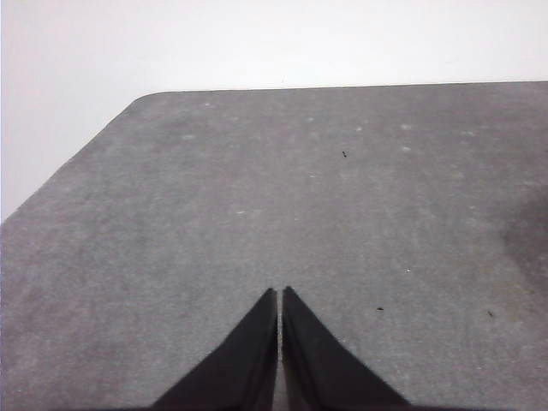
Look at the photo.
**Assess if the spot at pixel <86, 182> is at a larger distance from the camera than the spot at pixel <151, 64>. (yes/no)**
no

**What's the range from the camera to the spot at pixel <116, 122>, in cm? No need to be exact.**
61 centimetres

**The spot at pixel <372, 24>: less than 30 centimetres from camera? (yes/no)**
no

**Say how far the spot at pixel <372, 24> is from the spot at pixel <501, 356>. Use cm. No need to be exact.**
56 centimetres

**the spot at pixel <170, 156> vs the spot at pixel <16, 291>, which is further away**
the spot at pixel <170, 156>

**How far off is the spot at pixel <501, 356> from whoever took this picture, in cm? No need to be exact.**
23 centimetres

